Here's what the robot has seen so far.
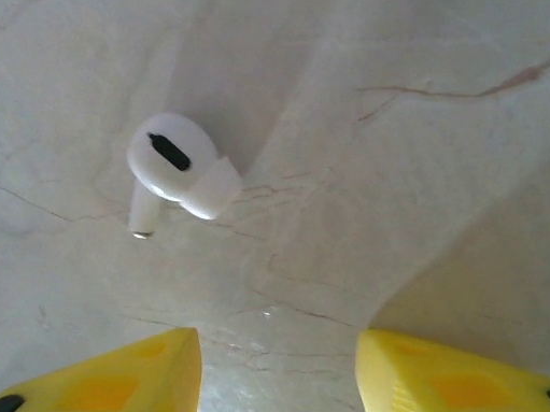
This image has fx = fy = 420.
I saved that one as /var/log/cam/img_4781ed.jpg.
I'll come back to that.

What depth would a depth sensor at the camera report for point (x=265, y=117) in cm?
7.8
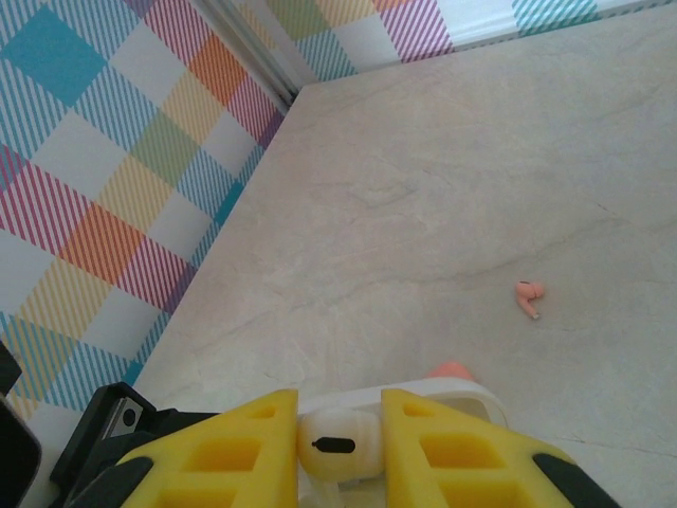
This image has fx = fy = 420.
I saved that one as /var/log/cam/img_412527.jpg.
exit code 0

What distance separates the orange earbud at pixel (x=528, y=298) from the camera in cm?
34.4
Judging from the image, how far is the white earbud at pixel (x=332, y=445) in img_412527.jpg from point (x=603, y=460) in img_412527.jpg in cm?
27.2
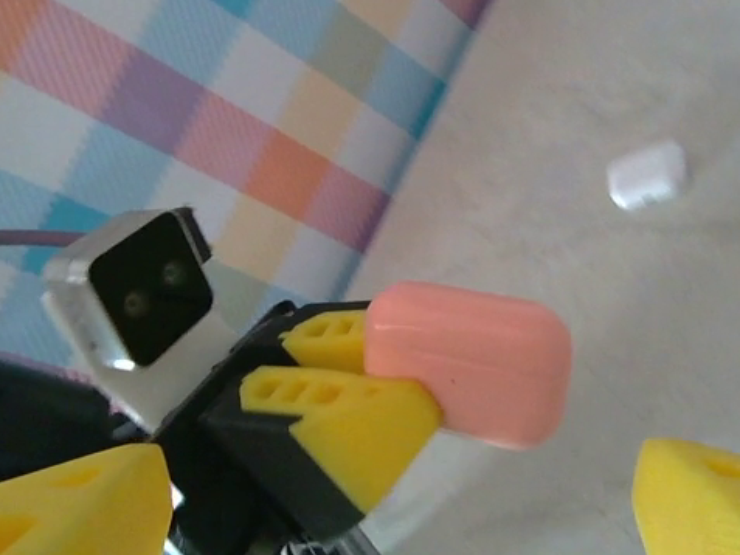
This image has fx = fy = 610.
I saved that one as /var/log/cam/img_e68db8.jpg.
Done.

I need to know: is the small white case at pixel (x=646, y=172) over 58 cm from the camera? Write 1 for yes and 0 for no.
0
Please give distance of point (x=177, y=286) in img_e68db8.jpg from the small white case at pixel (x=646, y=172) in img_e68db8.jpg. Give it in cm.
38.0
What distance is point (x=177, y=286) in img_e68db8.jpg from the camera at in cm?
21.0
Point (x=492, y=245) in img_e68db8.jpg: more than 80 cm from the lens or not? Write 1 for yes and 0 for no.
0
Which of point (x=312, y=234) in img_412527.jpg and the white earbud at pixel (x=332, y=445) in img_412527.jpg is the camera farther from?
point (x=312, y=234) in img_412527.jpg
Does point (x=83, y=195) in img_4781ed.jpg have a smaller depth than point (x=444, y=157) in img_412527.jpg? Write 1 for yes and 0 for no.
1
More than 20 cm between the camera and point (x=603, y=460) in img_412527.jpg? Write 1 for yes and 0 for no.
1
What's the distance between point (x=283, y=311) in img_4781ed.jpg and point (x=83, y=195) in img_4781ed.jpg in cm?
6.0
